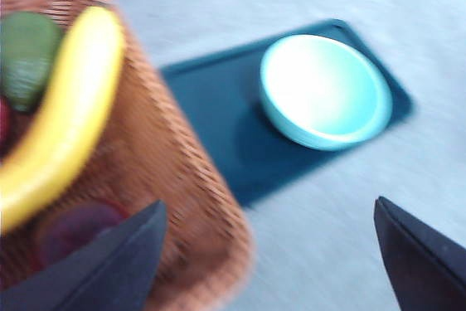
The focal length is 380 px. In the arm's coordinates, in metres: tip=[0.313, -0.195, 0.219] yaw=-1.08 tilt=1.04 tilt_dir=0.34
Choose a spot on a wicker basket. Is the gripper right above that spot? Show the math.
Wicker basket: pixel (148, 157)
Going straight down, the gripper lands at: (219, 303)
Gap right in the image ≈ -0.062 m
Gap up in the image ≈ 0.107 m
Image right, in the arm's axes = (cos(yaw), sin(yaw)) = (cos(-1.08), sin(-1.08)) = (0.471, -0.882)
Image up, in the arm's axes = (-sin(yaw), cos(yaw)) = (0.882, 0.471)
Move = gap right × image right + gap up × image up = -0.062 × (0.471, -0.882) + 0.107 × (0.882, 0.471) = (0.065, 0.105) m
Target = tip + move = (0.313, -0.195) + (0.065, 0.105) = (0.378, -0.090) m
Length of the move = √(0.065² + 0.105²) = 0.123 m
Lined up (within 0.02 m)? 0.123 ≥ 0.02, so no
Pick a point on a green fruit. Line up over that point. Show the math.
Green fruit: pixel (30, 35)
Going straight down, the gripper lands at: (219, 303)
Gap right in the image ≈ -0.157 m
Gap up in the image ≈ 0.170 m
Image right, in the arm's axes = (cos(yaw), sin(yaw)) = (cos(-1.08), sin(-1.08)) = (0.471, -0.882)
Image up, in the arm's axes = (-sin(yaw), cos(yaw)) = (0.882, 0.471)
Move = gap right × image right + gap up × image up = -0.157 × (0.471, -0.882) + 0.170 × (0.882, 0.471) = (0.076, 0.219) m
Target = tip + move = (0.313, -0.195) + (0.076, 0.219) = (0.389, 0.024) m
Length of the move = √(0.076² + 0.219²) = 0.232 m
Already lined up (within 0.02 m)? 0.232 ≥ 0.02, so no
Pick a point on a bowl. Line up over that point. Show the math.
Bowl: pixel (325, 95)
Going straight down, the gripper lands at: (219, 303)
Gap right in the image ≈ 0.102 m
Gap up in the image ≈ 0.218 m
Image right, in the arm's axes = (cos(yaw), sin(yaw)) = (cos(-1.08), sin(-1.08)) = (0.471, -0.882)
Image up, in the arm's axes = (-sin(yaw), cos(yaw)) = (0.882, 0.471)
Move = gap right × image right + gap up × image up = 0.102 × (0.471, -0.882) + 0.218 × (0.882, 0.471) = (0.240, 0.013) m
Target = tip + move = (0.313, -0.195) + (0.240, 0.013) = (0.553, -0.182) m
Length of the move = √(0.240² + 0.013²) = 0.240 m
Already lined up (within 0.02 m)? 0.240 ≥ 0.02, so no
